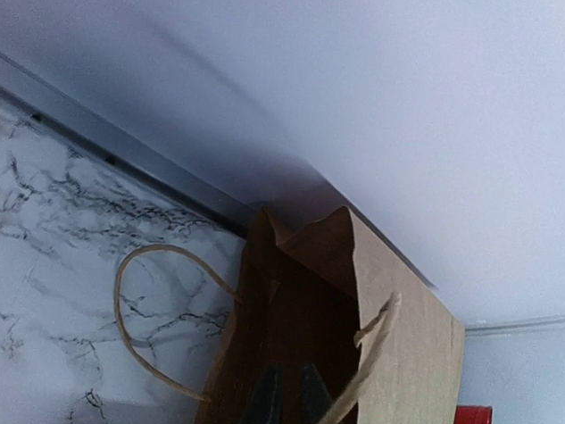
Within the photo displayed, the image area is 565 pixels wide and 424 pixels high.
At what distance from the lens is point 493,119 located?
141 mm

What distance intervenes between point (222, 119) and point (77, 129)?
106mm

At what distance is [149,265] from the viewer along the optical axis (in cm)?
19.5

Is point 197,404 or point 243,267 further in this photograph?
point 243,267

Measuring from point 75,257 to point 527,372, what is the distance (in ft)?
3.254

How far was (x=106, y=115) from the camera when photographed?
0.640ft

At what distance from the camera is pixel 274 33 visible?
0.423ft

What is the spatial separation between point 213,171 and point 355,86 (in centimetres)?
14.0

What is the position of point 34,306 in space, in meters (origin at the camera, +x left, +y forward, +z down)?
(0.148, 0.131, 0.055)

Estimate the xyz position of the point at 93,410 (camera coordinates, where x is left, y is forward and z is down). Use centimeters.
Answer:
(12.2, 13.8, 12.6)

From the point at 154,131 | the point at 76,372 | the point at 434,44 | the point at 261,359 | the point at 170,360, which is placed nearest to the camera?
the point at 434,44

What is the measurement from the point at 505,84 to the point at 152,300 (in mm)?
254

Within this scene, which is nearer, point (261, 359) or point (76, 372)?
point (76, 372)

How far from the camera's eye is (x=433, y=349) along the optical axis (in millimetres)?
251

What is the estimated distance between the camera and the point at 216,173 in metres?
0.248

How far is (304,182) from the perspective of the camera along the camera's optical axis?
0.240 meters

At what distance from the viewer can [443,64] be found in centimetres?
12.2

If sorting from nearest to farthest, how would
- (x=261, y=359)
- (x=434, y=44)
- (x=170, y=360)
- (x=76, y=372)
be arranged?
(x=434, y=44) → (x=76, y=372) → (x=170, y=360) → (x=261, y=359)

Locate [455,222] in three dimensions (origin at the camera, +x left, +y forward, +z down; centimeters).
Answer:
(-16.0, 24.8, 0.9)

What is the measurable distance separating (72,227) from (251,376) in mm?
177

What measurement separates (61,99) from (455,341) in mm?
476

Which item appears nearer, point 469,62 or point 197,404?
point 469,62

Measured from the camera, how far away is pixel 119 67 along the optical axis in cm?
15.6
